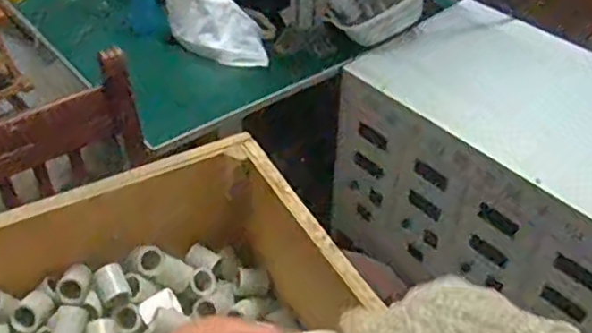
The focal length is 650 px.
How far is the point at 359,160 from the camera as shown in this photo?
1181mm

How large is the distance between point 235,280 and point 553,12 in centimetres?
72.7

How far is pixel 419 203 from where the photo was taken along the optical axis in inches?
44.85

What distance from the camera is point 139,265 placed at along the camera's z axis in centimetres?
72.2

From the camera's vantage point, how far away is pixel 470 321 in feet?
0.67

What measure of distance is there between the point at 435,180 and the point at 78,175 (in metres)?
0.57

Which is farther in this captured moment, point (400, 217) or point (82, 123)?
point (400, 217)

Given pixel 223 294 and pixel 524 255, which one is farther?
pixel 524 255

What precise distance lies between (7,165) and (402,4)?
73.8 centimetres

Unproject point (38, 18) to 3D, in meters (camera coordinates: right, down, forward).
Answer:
(-0.568, -0.325, 1.363)

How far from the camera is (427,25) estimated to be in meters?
1.16

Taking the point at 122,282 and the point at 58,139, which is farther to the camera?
the point at 58,139

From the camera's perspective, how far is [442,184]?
108.9cm

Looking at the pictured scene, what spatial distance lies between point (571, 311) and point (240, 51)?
0.65 metres

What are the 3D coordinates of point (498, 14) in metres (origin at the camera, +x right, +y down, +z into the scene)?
(0.337, -0.256, 1.125)

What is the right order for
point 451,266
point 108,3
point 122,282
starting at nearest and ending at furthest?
point 122,282 < point 451,266 < point 108,3

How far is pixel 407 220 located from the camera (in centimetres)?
116.9

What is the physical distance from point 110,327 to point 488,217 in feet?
2.04

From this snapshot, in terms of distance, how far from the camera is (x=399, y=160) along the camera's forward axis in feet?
3.69

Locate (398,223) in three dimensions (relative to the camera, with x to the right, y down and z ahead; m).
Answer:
(0.176, 0.098, 1.185)

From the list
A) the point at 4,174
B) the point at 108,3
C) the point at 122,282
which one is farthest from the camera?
the point at 108,3

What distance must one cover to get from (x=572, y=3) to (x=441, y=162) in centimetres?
34.6

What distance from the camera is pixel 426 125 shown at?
104.9 centimetres
